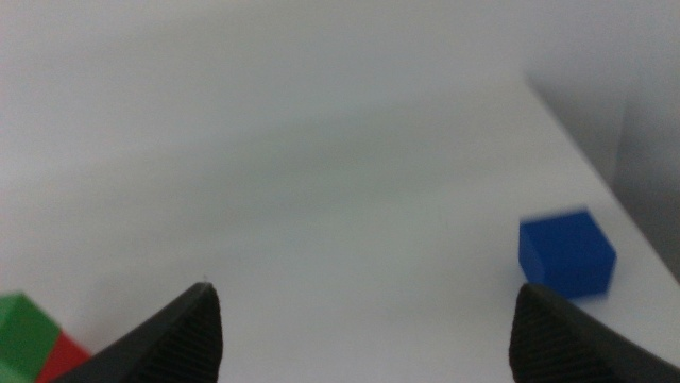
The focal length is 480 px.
### Advance the TCP 14 cm along its approach direction: would it remain short of the green cube at (29, 331)? Reply YES or NO.
YES.

### In this wrist-cam shot, is the green cube at (29, 331) on the left or the right side of the fingers?
That's left.

### Robot self-check: advance 30 cm in gripper direction; still short of the blue cube at (567, 254)? Reply YES or NO.
NO.

### Based on the hand-eye camera, up or down to aim at the green cube at (29, 331)?
Nudge it down.

### Should the end effector go left or right so it's aligned with the blue cube at (567, 254)?
The blue cube at (567, 254)? right.

